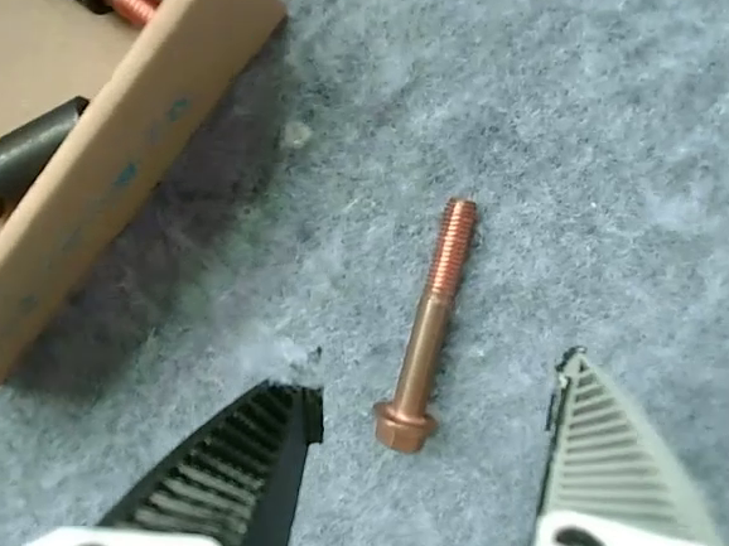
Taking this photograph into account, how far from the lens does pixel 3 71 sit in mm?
171

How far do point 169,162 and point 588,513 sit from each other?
14.0cm

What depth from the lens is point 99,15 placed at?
0.167 m

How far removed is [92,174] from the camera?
13.3 centimetres

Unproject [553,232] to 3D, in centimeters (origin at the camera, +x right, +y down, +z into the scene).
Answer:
(5.5, -1.2, 16.6)

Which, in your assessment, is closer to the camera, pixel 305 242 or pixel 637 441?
pixel 637 441

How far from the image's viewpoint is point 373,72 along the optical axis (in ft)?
0.538

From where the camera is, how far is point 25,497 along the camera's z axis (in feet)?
0.628

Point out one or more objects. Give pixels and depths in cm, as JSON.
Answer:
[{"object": "copper metal bolt", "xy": [426, 325], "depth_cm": 16.4}]

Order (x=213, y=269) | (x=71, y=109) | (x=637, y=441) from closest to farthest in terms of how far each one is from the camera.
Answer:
(x=637, y=441), (x=71, y=109), (x=213, y=269)

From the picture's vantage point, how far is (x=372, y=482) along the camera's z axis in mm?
182

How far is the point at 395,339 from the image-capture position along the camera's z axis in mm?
174

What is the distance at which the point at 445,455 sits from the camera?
17.9 cm

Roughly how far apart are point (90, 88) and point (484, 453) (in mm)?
163

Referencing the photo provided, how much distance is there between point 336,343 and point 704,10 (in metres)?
0.138

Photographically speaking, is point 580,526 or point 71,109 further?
point 71,109

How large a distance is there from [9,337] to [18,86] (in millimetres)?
75

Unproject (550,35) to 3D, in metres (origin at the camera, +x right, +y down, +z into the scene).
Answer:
(0.051, -0.065, 0.159)
